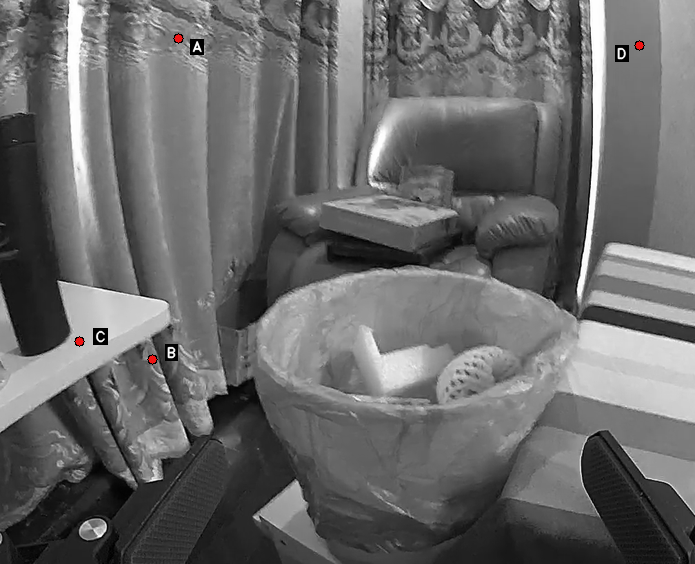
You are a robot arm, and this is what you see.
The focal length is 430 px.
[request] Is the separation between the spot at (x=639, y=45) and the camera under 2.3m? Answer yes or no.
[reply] Yes
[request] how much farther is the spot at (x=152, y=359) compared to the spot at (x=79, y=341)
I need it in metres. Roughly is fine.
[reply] 0.60m
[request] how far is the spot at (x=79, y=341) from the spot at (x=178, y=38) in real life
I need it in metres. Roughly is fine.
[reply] 0.94m
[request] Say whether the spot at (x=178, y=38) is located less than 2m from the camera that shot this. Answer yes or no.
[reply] Yes
